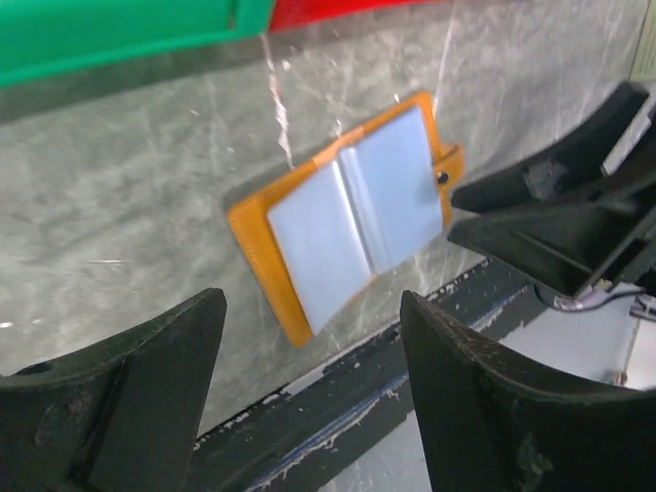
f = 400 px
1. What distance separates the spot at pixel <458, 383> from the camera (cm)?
8.2 centimetres
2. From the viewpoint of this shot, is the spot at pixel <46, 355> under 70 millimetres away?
no
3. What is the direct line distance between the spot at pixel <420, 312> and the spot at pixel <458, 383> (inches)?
1.4 inches
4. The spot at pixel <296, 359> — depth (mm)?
273 millimetres
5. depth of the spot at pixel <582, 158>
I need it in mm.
246 millimetres
